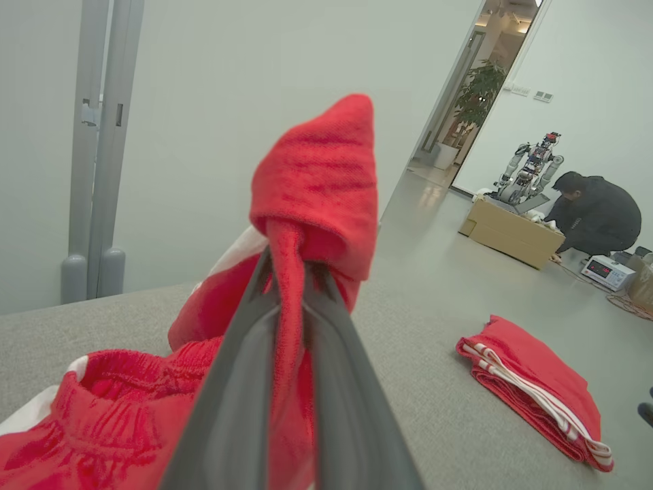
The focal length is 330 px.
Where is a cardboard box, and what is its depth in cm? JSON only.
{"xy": [496, 229], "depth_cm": 232.0}
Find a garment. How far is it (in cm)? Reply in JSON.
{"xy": [517, 368], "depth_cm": 38.2}
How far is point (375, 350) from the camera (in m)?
0.367
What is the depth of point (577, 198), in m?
2.604
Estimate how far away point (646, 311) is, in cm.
212.8
